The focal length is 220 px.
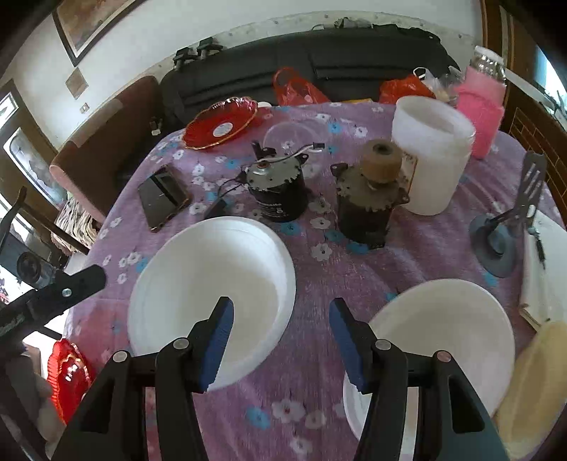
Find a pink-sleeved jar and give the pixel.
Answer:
[482,102]

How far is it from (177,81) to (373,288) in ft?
4.93

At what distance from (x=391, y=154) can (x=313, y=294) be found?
0.14 m

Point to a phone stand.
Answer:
(503, 234)

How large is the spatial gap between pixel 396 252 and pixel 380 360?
0.15 meters

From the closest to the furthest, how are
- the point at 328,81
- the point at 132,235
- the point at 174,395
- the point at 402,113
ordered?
the point at 174,395 < the point at 402,113 < the point at 132,235 < the point at 328,81

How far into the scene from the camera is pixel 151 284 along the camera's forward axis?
184mm

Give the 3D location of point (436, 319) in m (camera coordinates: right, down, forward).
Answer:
(0.118, 0.056, 0.125)

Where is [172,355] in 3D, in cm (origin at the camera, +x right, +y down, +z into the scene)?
(-4.0, 4.1, 6.5)

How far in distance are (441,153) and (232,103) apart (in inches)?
16.08

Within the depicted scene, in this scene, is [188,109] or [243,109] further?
[188,109]

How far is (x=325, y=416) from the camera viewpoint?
0.14m

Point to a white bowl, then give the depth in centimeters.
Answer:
(212, 284), 21.2 centimeters

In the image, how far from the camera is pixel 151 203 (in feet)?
1.06

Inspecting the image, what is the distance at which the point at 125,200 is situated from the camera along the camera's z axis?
0.36 meters

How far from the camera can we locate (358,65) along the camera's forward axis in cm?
78.2

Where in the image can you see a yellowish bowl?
(535, 383)

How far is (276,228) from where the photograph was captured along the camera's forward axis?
0.24 m

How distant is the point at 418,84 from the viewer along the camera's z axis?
1.728ft

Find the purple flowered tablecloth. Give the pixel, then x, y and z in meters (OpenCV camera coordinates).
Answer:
(319, 276), at (0.037, 0.030, 0.202)

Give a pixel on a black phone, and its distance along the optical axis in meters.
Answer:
(162, 199), 0.318 meters

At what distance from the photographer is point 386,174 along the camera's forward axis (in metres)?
0.15

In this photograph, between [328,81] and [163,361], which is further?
[328,81]
